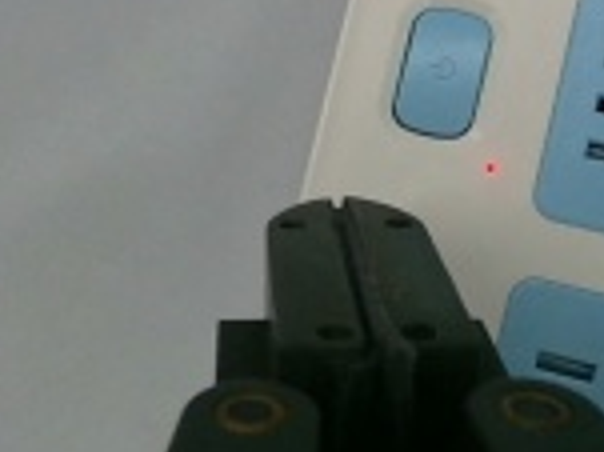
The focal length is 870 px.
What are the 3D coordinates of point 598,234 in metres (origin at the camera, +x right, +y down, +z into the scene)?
(0.040, 0.001, 0.119)

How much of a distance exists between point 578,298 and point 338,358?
0.054 metres

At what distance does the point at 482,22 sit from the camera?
0.406 feet

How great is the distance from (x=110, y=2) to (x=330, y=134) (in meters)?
0.063

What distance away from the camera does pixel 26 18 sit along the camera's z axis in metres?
0.167

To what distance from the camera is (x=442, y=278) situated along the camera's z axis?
0.286ft

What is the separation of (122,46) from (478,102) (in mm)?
73

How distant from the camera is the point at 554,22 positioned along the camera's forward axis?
0.122 m

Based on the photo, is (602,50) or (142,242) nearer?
(602,50)

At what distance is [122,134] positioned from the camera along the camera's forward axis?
0.162m

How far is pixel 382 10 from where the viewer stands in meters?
0.126

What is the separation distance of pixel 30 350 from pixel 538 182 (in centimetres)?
9.7

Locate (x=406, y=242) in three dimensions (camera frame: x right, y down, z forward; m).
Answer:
(0.011, 0.002, 0.093)

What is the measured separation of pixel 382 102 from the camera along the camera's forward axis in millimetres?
125

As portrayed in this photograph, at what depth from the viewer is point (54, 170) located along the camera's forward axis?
0.535 feet

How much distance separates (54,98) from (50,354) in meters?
0.048

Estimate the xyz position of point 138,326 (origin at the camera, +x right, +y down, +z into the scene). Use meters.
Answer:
(-0.030, 0.018, 0.158)

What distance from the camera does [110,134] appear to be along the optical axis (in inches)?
6.38

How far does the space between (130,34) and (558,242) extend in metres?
0.089

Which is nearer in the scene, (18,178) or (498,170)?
(498,170)

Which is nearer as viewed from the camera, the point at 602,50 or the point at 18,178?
the point at 602,50
